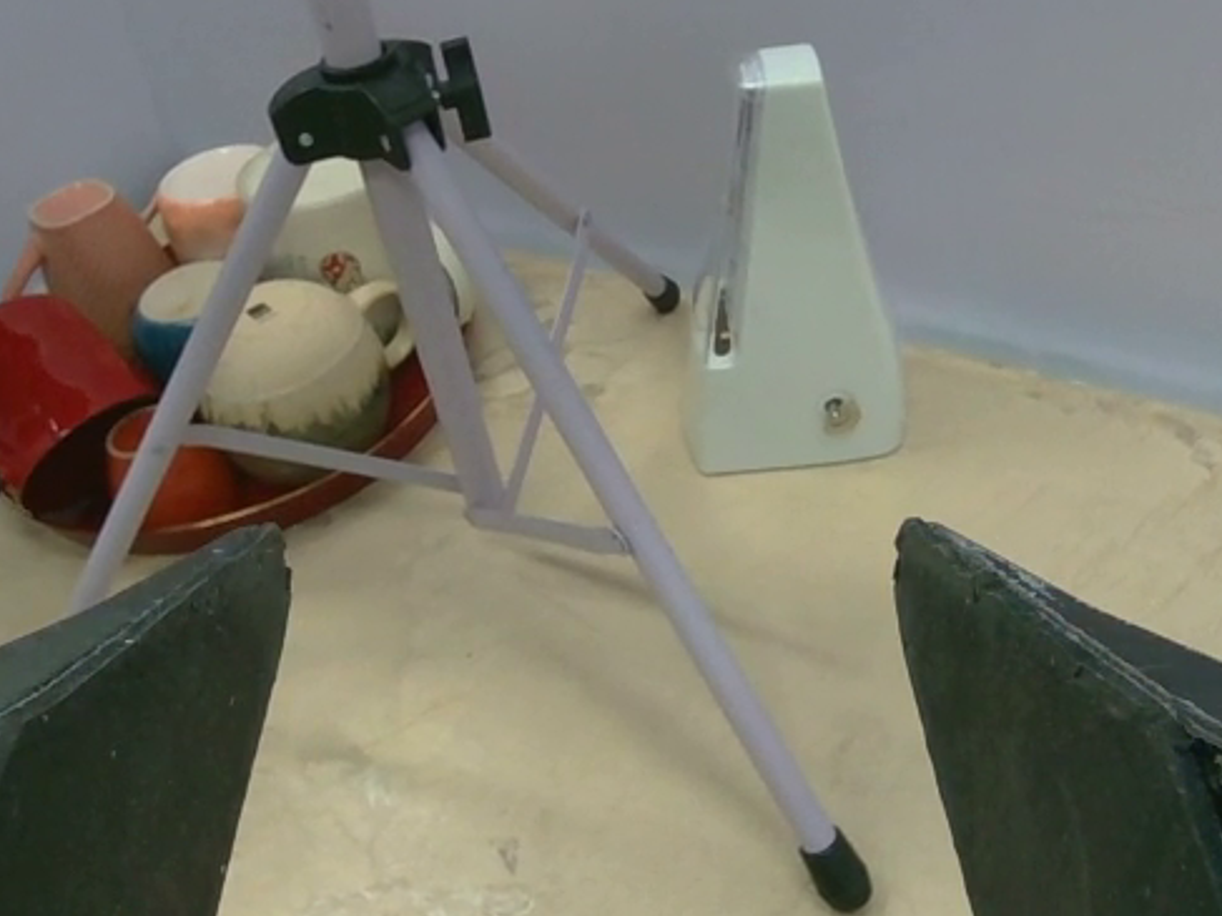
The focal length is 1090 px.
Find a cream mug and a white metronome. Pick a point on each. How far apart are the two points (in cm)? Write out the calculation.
Cream mug: at (292, 352), depth ≈ 54.2 cm
White metronome: at (791, 274), depth ≈ 49.4 cm
Difference across the image ≈ 24.2 cm
Depth difference = 54.2 - 49.4 = 4.8 cm
Straight-line distance = sqrt(difference across the image^2 + depth difference^2) = sqrt(24.2^2 + 4.8^2) = 24.7 cm
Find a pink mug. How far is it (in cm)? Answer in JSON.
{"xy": [101, 239], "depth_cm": 64.2}
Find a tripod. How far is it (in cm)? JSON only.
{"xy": [377, 99], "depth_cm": 34.8}
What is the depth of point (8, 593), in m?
0.565
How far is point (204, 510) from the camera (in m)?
0.559
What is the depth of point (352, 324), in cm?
55.9
